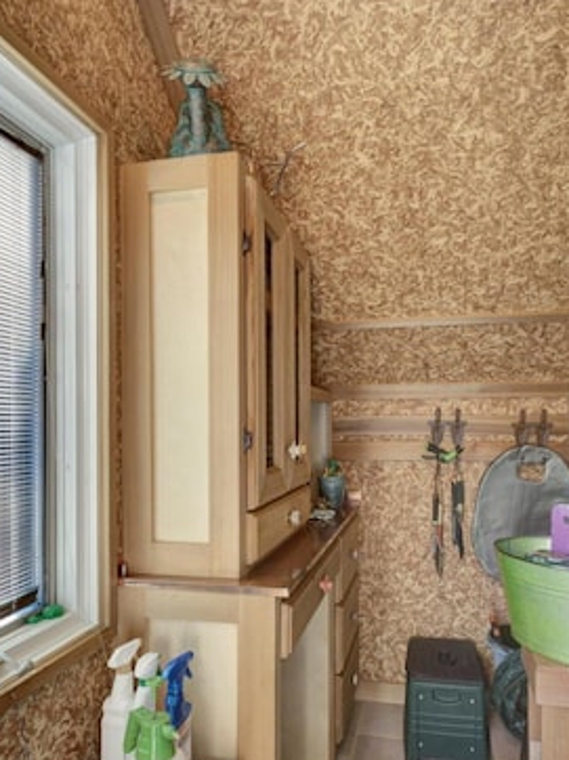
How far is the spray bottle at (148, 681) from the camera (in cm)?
103.6
